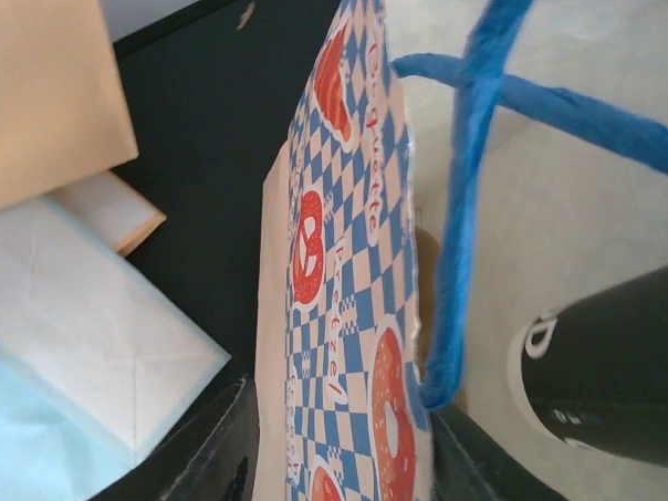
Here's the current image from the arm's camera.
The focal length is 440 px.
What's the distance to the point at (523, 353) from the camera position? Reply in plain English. Looks like 20.4 cm.
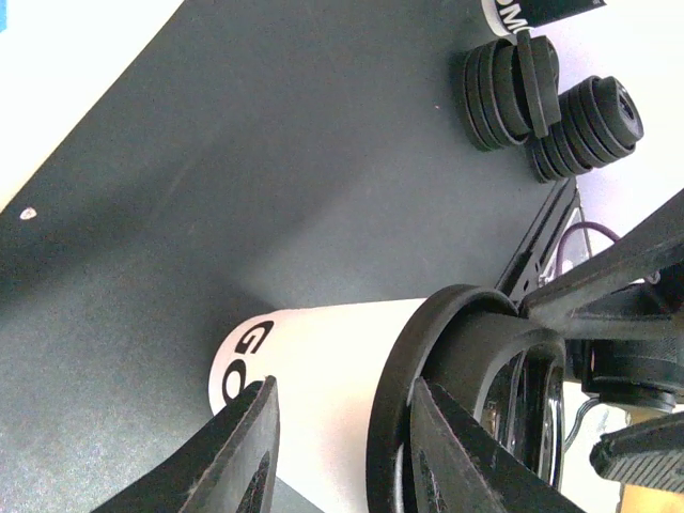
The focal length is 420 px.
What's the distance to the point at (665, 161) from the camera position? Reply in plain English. Looks like 51.3 cm.
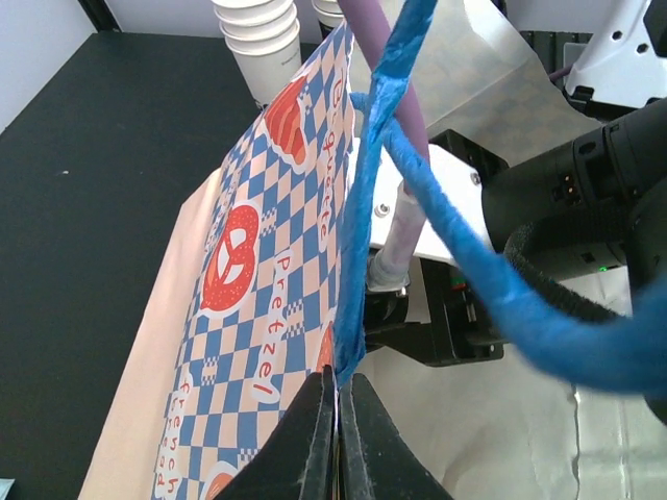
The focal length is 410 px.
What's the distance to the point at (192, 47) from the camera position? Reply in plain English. Looks like 66.4 cm.
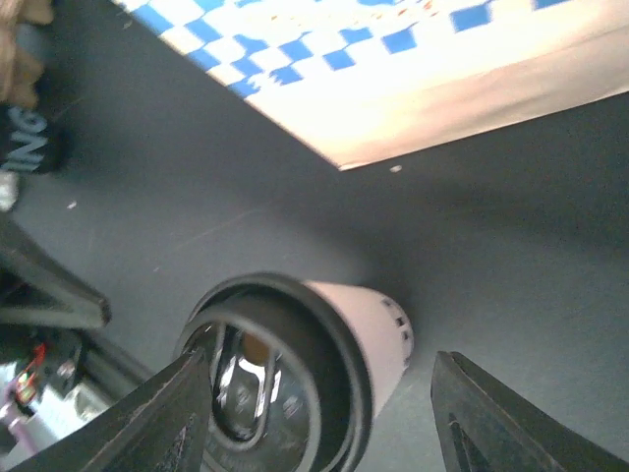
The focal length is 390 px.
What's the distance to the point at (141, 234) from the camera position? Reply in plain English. Looks like 36.4 cm.
